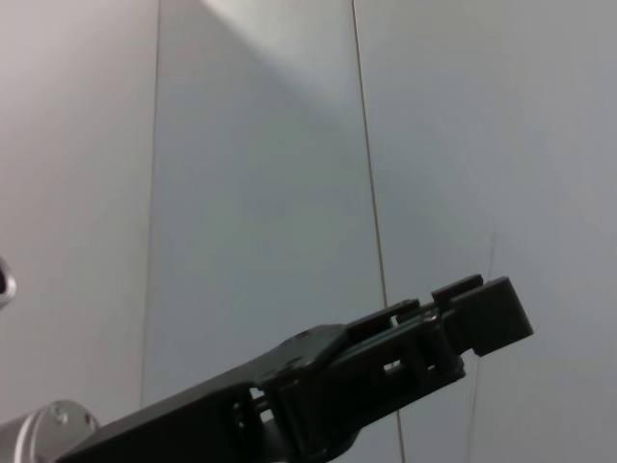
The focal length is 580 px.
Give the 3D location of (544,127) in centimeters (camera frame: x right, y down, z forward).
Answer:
(20.4, -9.4, 52.5)

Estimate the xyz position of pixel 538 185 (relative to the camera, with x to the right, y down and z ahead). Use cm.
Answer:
(19.5, -4.2, 51.5)

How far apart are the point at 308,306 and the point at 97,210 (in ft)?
1.13

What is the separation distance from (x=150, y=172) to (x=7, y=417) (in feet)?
1.29

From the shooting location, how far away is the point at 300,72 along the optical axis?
745 millimetres

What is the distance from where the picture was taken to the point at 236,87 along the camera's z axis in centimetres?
81.8

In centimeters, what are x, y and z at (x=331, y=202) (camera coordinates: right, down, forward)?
(1.8, -3.5, 65.7)

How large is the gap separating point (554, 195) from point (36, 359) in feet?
1.91

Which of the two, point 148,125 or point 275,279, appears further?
point 148,125

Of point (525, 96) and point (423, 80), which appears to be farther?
point (423, 80)

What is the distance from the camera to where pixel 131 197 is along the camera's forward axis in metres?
0.85

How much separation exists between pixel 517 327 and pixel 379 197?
44.6cm

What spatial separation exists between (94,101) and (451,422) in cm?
64.7

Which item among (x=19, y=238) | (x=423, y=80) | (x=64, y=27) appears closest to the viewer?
(x=423, y=80)

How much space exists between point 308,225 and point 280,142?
129 mm

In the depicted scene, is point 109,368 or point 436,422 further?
point 109,368

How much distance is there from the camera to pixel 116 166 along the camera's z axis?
84.0 cm

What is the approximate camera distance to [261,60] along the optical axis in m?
0.80

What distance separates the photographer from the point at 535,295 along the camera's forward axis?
49.2cm

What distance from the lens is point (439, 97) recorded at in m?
0.60

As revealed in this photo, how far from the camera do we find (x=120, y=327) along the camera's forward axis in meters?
0.78

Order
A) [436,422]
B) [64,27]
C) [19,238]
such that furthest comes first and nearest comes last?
[64,27], [19,238], [436,422]

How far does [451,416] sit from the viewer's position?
0.51 metres
